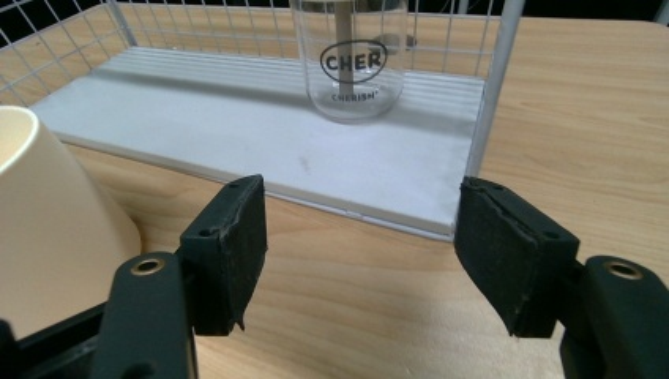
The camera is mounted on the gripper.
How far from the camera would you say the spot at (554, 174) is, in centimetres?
about 21.3 centimetres
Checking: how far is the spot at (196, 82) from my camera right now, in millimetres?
about 311 millimetres
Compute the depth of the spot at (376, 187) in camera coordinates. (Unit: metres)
about 0.200 metres
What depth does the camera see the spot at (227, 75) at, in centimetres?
about 31.5 centimetres
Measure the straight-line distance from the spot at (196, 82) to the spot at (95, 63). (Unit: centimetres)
about 20.2 centimetres
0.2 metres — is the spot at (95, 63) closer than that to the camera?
no
